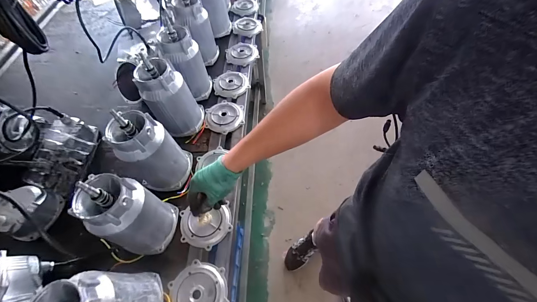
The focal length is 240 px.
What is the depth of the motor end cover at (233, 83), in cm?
87.6
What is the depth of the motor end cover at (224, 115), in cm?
80.1
